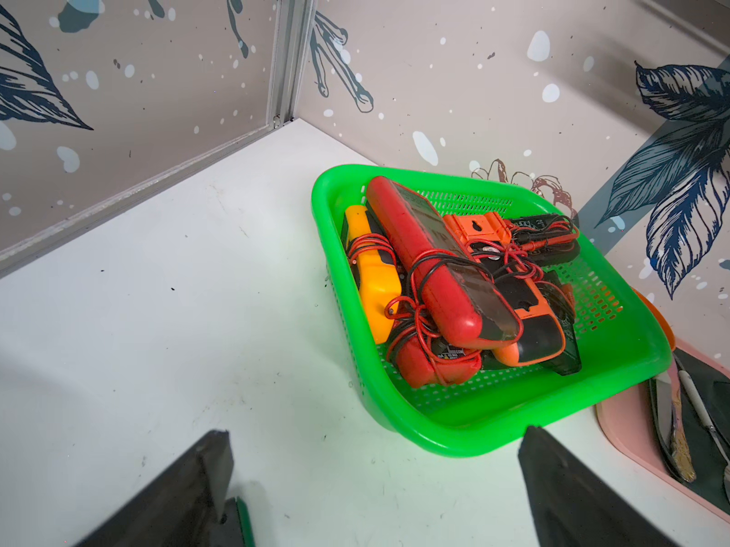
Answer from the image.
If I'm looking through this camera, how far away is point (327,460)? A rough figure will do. Roughly 24 centimetres
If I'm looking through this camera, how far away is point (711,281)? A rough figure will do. Roughly 49 centimetres
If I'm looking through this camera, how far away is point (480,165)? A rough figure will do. Roughly 53 centimetres
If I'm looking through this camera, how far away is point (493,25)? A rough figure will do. Roughly 42 centimetres
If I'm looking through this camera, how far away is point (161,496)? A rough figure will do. Roughly 7 centimetres
